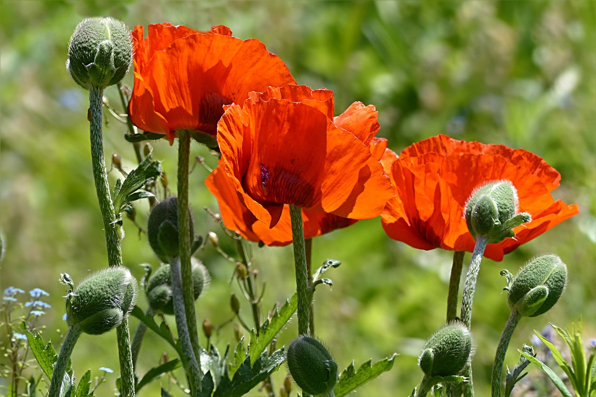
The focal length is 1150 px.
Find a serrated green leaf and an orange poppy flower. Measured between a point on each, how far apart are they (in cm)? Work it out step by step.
Serrated green leaf: at (270, 330), depth ≈ 61.2 cm
Orange poppy flower: at (451, 186), depth ≈ 61.8 cm
Offset across the image ≈ 12.3 cm
Depth offset = 61.8 - 61.2 = 0.6 cm
Straight-line distance = √(offset across the image² + depth offset²) = √(12.3² + 0.6²) = 12.3 cm
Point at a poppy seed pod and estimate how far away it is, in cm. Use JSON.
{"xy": [99, 52], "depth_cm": 56.4}
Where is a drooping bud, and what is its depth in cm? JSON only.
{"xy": [102, 300], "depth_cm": 53.8}
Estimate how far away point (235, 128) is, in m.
0.57
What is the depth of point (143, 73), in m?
0.60
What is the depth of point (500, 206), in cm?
56.7
